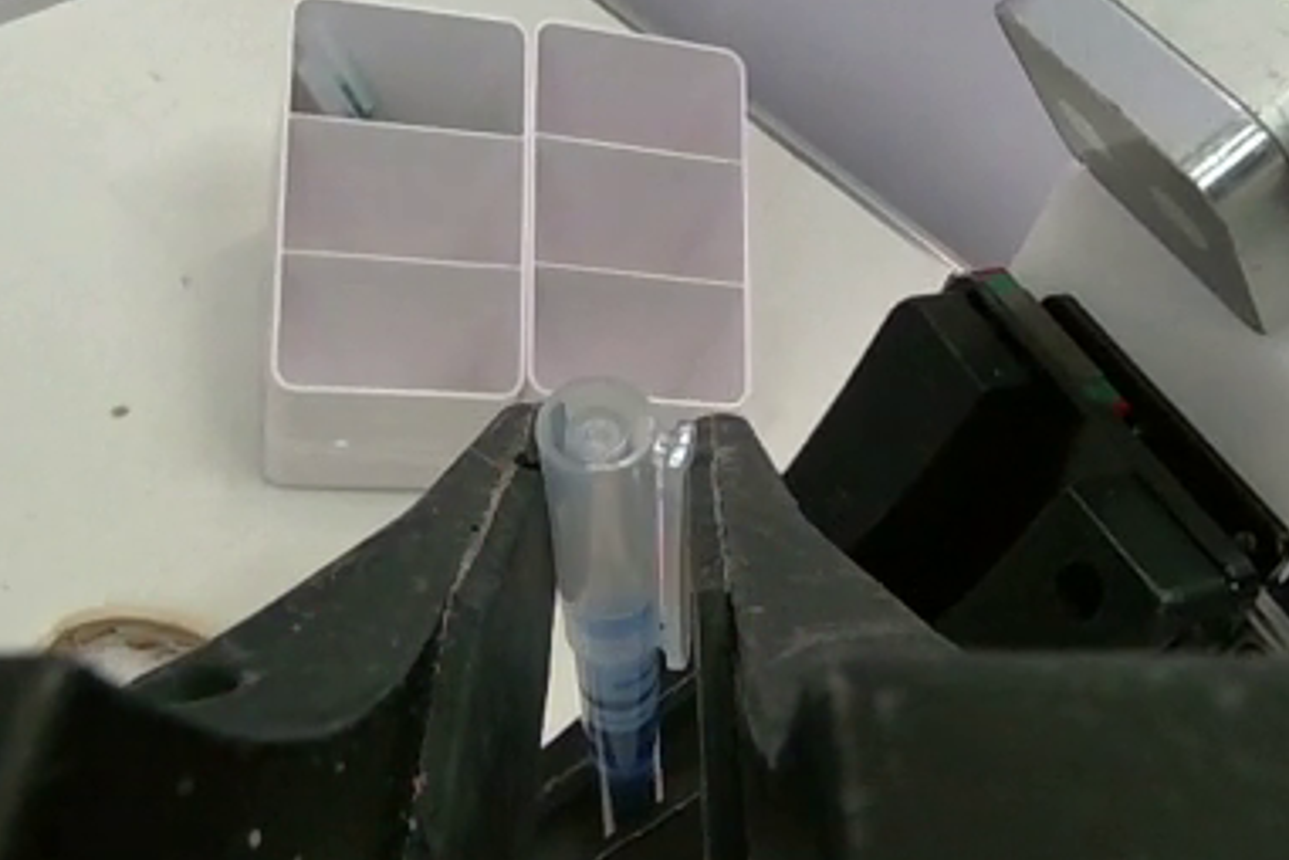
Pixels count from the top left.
[INFO] estimated depth of the white divided container at (404, 198): 547 millimetres
[INFO] gripper opening for the white divided container at (404, 198): 104 millimetres
[INFO] the white divided container at (404, 198) size along longest axis: 193 millimetres
